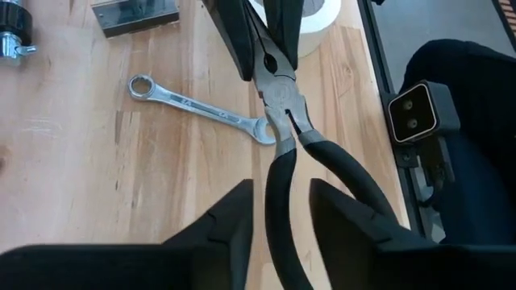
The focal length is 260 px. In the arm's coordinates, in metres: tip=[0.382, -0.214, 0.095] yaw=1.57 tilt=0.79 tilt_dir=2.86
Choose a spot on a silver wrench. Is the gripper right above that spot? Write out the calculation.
Silver wrench: at (201, 109)
Spot straight below the gripper: (284, 193)
Offset right in the image ≈ -0.035 m
Offset up in the image ≈ 0.088 m
Image right, in the arm's axes = (cos(yaw), sin(yaw)) = (cos(1.57), sin(1.57)) = (0.001, 1.000)
Image up, in the arm's axes = (-sin(yaw), cos(yaw)) = (-1.000, 0.001)
Move = offset right × image right + offset up × image up = -0.035 × (0.001, 1.000) + 0.088 × (-1.000, 0.001) = (-0.088, -0.035) m
New position = tip + move = (0.382, -0.214) + (-0.088, -0.035) = (0.294, -0.249) m
Length of the move = √((-0.088)² + (-0.035)²) = 0.095 m
Lined up (within 0.02 m)? 0.095 ≥ 0.02, so no
